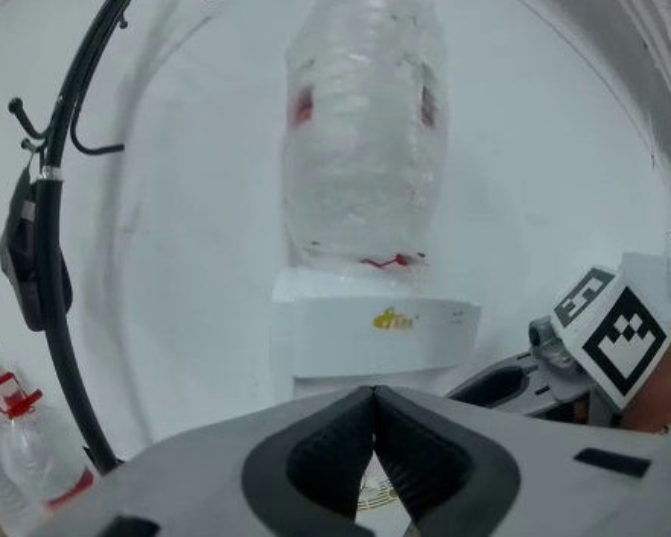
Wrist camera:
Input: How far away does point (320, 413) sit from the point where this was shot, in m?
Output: Looks like 0.076 m.
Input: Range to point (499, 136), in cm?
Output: The camera is 57.9 cm from point (499, 136).
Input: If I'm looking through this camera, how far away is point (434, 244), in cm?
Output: Point (434, 244) sits about 57.8 cm away.
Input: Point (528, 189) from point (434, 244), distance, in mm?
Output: Straight line: 462 mm.
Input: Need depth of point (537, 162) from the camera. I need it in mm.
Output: It's about 614 mm away.
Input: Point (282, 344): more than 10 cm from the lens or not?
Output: yes
